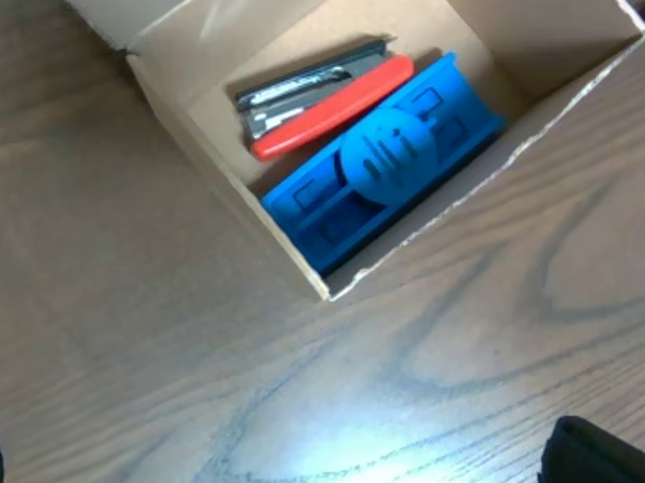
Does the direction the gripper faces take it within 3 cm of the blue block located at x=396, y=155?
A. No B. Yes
A. No
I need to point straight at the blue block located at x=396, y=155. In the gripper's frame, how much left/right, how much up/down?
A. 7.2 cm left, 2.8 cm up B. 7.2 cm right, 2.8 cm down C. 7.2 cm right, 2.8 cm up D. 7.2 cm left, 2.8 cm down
B. 7.2 cm right, 2.8 cm down
